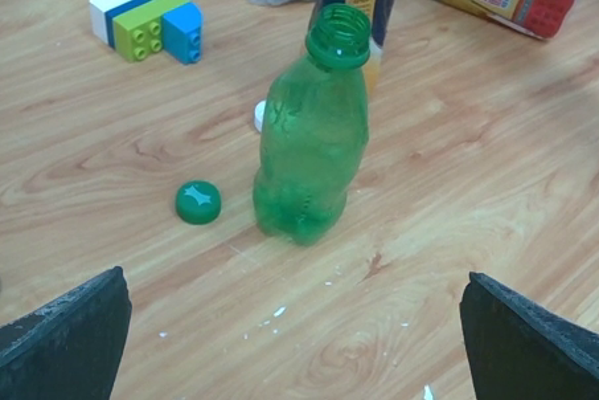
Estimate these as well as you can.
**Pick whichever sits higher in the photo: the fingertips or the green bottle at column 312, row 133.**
the green bottle at column 312, row 133

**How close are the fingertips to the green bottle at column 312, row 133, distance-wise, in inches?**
6.2

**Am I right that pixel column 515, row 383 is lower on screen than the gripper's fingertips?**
yes

